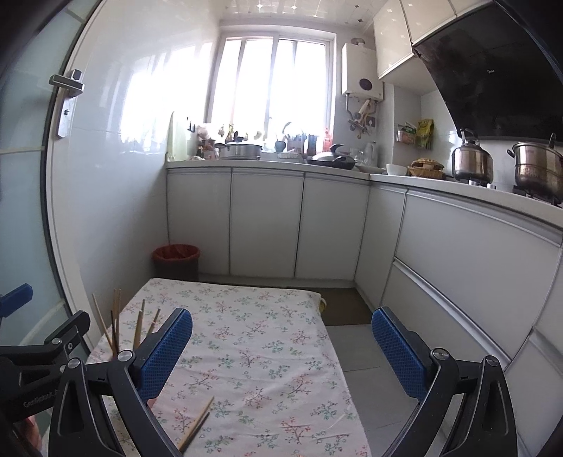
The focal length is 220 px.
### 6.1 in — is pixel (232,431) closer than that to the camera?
No.

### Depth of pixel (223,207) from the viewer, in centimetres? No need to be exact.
I'd say 117 cm.

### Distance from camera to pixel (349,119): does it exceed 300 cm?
No.

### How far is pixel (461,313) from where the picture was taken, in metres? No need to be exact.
0.47 m or so.

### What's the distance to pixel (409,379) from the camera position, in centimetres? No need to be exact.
The camera is 7 cm from pixel (409,379).

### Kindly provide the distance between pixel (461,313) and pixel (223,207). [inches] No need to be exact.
Somewhere around 47 in.

